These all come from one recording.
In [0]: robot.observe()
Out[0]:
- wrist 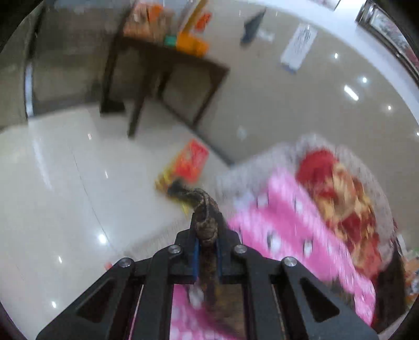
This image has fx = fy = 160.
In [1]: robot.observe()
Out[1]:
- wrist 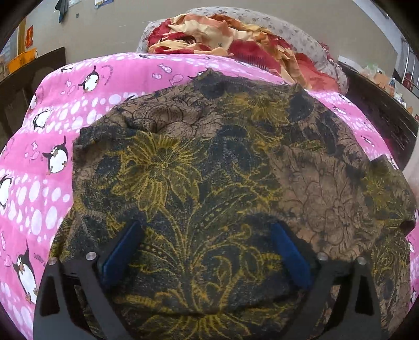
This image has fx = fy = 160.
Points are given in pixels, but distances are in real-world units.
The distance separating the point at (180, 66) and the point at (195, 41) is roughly 14.7 inches.
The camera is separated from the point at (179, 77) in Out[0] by 62.5 inches.
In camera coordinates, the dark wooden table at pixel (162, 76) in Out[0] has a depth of 66.6 inches.
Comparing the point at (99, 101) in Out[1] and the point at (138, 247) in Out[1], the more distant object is the point at (99, 101) in Out[1].
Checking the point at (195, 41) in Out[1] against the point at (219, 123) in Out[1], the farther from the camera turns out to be the point at (195, 41) in Out[1].
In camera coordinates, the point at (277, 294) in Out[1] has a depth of 2.8 inches.
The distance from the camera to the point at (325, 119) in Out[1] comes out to 7.1 inches.
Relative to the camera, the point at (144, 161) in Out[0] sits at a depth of 40.6 inches.
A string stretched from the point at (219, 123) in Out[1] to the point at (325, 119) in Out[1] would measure 6.6 inches.
